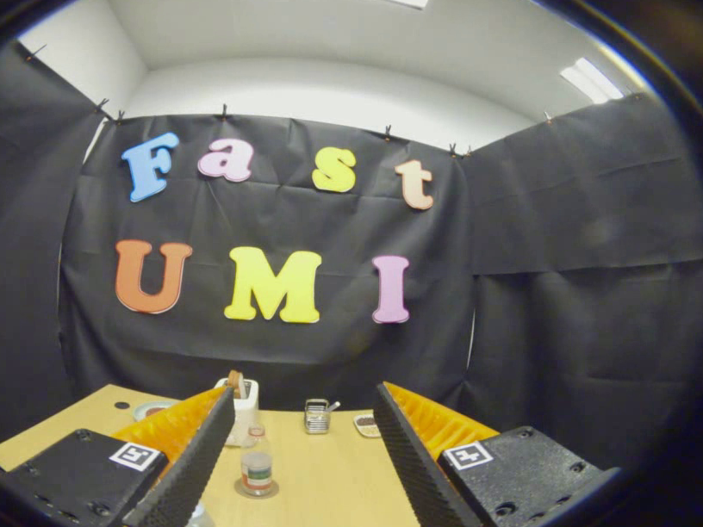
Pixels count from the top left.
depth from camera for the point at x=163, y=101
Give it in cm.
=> Estimated at 107.1 centimeters.
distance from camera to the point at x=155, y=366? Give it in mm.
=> Roughly 772 millimeters from the viewpoint.
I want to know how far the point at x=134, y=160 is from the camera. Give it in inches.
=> Roughly 35.8 inches.
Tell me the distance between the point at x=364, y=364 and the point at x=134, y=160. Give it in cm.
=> Looks like 142.4 centimeters.
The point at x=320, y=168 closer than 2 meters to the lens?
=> Yes
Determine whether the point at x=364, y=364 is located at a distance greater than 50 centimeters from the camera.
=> Yes
